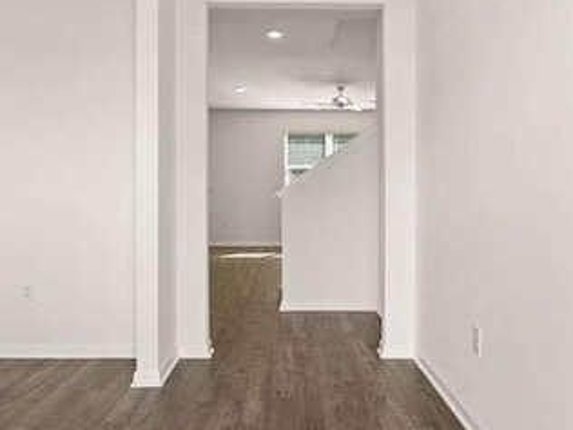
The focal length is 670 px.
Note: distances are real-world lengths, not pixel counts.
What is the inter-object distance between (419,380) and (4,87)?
291 cm

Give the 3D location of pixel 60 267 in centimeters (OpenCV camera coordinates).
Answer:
(-135, 31, 403)

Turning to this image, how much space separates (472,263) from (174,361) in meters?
1.87

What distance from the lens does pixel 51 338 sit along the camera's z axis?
4.05 meters

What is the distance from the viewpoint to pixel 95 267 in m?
4.02

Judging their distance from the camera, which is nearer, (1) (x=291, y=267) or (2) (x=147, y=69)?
(2) (x=147, y=69)

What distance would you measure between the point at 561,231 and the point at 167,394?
212 centimetres

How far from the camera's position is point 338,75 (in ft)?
26.1

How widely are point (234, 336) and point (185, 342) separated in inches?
23.5

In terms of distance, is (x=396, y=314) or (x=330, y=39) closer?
(x=396, y=314)

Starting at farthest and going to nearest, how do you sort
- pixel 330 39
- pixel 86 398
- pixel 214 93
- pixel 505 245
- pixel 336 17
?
pixel 214 93 → pixel 330 39 → pixel 336 17 → pixel 86 398 → pixel 505 245

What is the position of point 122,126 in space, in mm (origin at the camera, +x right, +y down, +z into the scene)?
(-976, -531, 3969)

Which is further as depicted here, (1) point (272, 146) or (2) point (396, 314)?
(1) point (272, 146)

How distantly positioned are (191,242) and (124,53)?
46.9 inches

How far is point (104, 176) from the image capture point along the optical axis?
3.98 m

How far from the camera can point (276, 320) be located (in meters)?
5.03

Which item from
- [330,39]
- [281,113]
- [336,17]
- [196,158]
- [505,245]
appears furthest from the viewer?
[281,113]

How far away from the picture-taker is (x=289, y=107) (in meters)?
11.0

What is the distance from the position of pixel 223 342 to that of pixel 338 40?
3.18m

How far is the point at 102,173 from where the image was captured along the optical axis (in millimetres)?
3986

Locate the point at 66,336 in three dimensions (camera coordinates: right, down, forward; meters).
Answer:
(-1.32, 0.73, 4.05)

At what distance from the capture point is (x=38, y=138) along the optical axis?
3.99m

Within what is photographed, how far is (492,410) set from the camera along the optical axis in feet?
8.09
